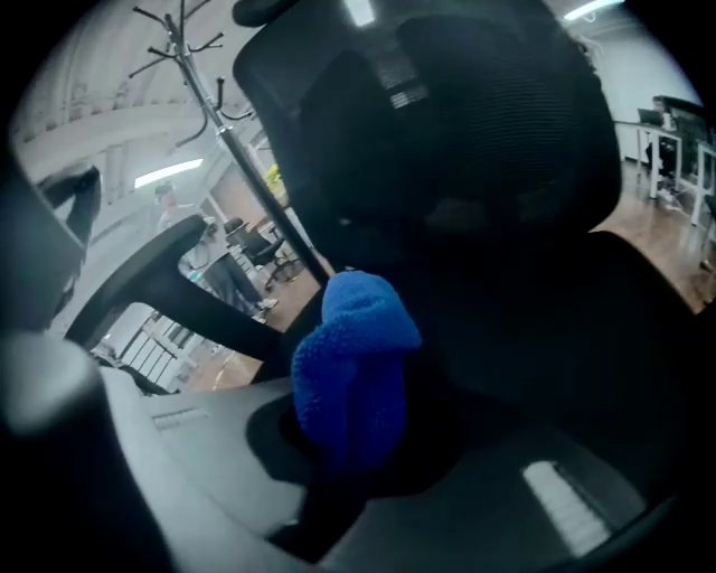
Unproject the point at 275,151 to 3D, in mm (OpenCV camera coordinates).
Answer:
(-124, -195, 194)

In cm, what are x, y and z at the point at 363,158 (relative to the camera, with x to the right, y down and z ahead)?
(0.3, -14.4, 16.7)

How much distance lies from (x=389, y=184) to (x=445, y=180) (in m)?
0.061

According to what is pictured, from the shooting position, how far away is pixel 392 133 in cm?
13.7

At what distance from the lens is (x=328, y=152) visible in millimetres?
175

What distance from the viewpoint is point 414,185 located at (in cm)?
16.4

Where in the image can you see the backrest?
[448, 122]

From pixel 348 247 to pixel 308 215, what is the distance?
82mm

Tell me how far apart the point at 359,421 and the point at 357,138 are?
0.785ft

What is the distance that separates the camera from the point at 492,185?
0.129 meters

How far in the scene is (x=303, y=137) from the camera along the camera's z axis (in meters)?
0.171

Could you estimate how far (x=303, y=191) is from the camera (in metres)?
0.222

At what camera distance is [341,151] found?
0.556 feet

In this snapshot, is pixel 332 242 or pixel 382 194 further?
pixel 332 242

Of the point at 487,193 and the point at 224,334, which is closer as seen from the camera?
the point at 487,193

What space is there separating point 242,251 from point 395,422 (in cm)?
257.4

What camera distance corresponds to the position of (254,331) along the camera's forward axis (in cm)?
23.4

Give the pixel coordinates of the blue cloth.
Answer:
(352,365)

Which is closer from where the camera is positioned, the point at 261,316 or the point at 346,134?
the point at 346,134
